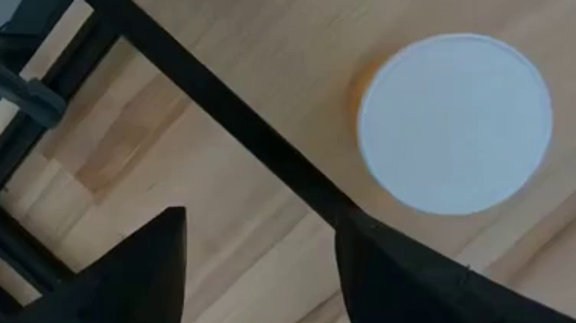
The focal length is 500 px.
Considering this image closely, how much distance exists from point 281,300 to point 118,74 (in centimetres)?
20.1

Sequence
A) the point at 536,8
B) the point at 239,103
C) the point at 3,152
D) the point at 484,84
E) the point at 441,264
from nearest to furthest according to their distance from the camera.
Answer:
the point at 441,264 < the point at 484,84 < the point at 239,103 < the point at 536,8 < the point at 3,152

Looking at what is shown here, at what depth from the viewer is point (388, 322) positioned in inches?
3.36

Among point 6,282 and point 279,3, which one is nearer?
point 279,3

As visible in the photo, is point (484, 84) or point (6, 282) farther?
point (6, 282)

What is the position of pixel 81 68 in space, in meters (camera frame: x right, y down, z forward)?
(-0.142, -0.064, 0.324)

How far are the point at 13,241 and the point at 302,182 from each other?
28.1 centimetres

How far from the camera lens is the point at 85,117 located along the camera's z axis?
0.34 meters

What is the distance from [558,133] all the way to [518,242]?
182 millimetres

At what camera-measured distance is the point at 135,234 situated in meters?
0.09

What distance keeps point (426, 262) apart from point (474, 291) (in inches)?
0.39

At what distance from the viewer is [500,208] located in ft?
1.15

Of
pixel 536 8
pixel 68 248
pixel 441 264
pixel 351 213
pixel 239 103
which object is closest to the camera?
pixel 441 264

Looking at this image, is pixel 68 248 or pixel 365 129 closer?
pixel 365 129

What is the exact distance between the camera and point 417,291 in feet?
0.25

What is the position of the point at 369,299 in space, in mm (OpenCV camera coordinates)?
(14, 24, 91)

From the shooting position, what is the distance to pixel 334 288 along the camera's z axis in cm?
36.4

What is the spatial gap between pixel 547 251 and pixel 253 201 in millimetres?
199

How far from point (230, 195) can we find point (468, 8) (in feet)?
0.70

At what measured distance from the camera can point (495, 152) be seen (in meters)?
0.13

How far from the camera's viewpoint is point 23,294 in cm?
36.3

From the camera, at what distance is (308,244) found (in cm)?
35.8

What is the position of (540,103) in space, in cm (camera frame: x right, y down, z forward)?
(5.9, -1.4, 12.6)
